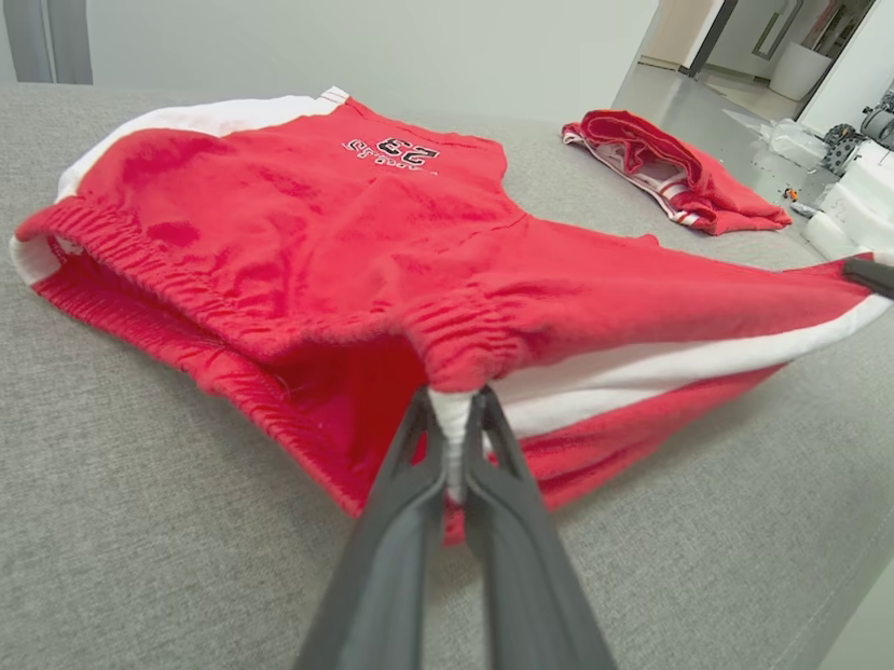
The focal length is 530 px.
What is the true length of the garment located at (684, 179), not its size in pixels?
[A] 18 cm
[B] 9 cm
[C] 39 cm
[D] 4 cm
A
